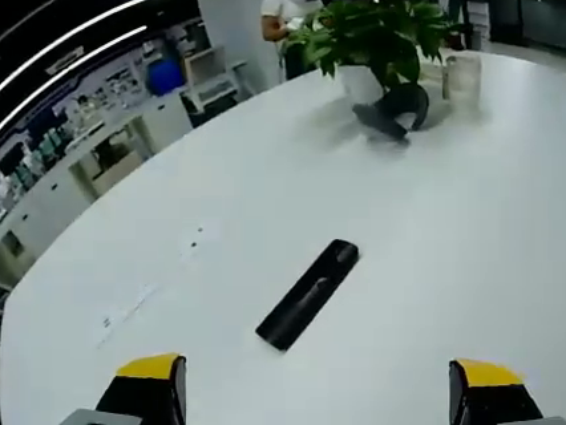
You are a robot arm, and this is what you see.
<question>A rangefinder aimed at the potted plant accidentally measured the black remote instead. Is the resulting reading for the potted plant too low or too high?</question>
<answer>too low</answer>
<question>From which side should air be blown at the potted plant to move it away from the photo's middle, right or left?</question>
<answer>left</answer>
